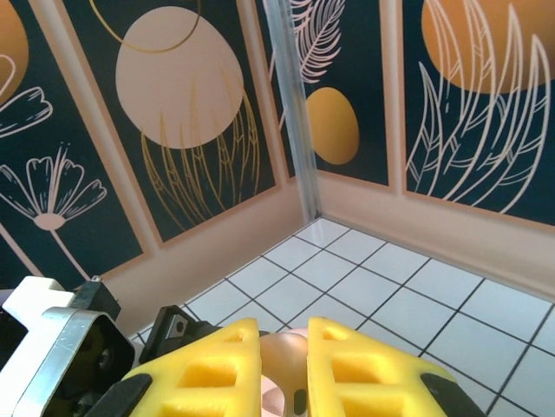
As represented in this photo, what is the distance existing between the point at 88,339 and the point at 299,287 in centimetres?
57.2

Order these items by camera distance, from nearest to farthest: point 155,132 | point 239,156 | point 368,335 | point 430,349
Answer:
point 430,349
point 368,335
point 155,132
point 239,156

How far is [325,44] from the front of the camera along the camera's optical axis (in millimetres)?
691

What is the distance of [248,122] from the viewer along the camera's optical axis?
768 millimetres

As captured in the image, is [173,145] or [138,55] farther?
[173,145]

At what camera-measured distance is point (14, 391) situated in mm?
108

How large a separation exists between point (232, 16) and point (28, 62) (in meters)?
0.373

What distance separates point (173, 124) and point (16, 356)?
60.2cm

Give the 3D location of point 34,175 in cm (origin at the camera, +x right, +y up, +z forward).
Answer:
(-38.9, 5.9, 54.2)

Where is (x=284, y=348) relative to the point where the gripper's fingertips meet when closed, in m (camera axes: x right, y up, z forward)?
(0.000, -0.003, 0.001)

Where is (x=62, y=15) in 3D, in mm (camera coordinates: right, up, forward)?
(-325, 297, 512)

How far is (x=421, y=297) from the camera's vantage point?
589 millimetres

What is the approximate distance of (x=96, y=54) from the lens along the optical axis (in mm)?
553

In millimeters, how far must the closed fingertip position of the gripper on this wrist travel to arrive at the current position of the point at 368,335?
499

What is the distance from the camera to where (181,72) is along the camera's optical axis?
64.9 cm

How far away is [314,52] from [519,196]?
0.475m

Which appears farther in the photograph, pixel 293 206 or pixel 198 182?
pixel 293 206

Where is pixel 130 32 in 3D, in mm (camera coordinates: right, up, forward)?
(-249, 304, 576)

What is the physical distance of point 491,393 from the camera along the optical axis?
16.89 inches

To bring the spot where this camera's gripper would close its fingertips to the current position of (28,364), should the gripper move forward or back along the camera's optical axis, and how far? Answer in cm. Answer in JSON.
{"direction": "forward", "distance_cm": 2.1}

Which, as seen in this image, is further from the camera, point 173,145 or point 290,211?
point 290,211

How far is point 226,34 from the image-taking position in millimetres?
683

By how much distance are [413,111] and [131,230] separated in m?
0.571

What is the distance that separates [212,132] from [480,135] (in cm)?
49.5

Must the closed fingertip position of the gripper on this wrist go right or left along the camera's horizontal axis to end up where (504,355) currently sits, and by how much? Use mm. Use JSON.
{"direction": "right", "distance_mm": 312}

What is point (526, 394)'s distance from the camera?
0.420 metres

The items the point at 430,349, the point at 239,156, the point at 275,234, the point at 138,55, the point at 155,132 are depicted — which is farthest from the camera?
the point at 275,234
